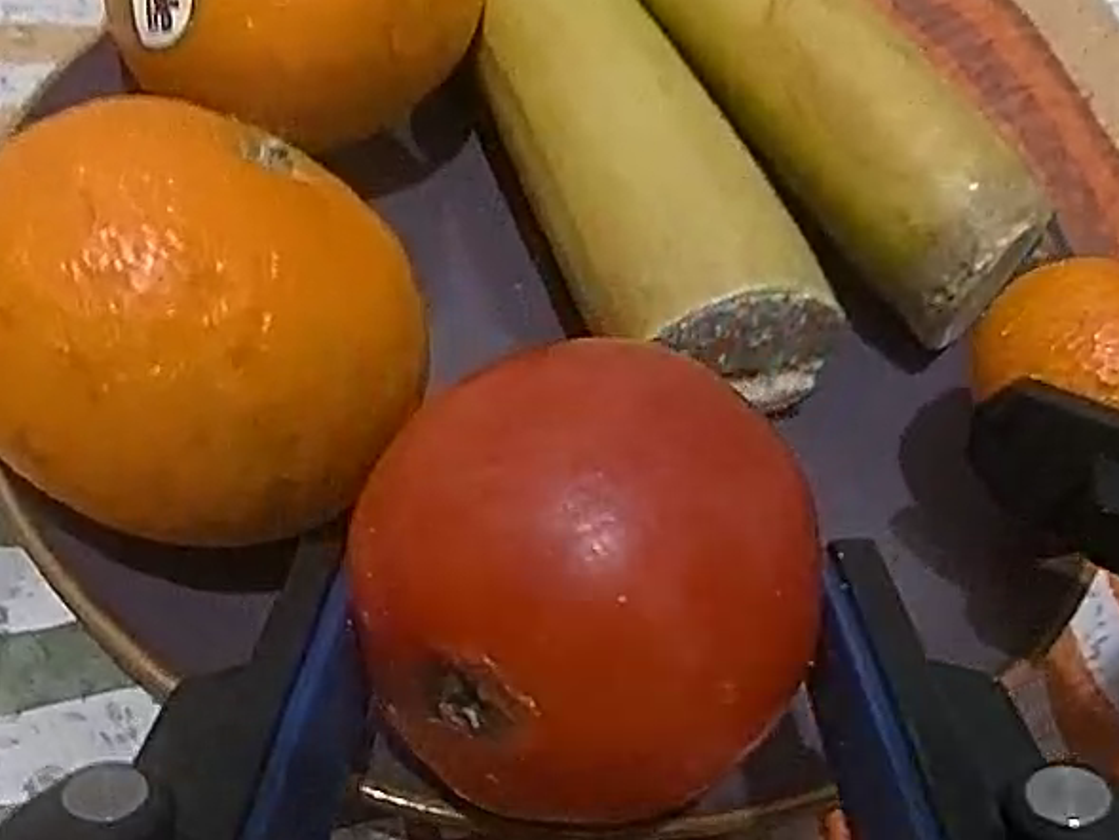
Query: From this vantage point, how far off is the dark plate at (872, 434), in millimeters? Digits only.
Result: 192
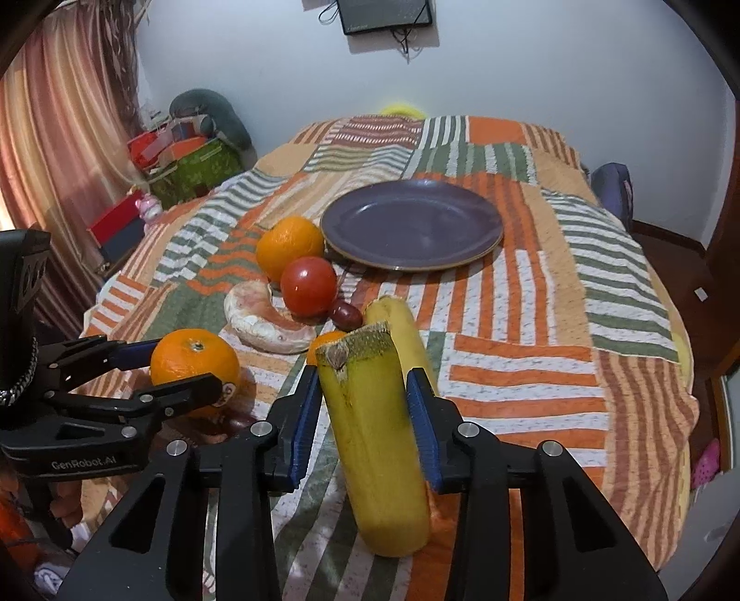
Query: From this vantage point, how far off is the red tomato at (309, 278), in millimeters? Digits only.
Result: 215
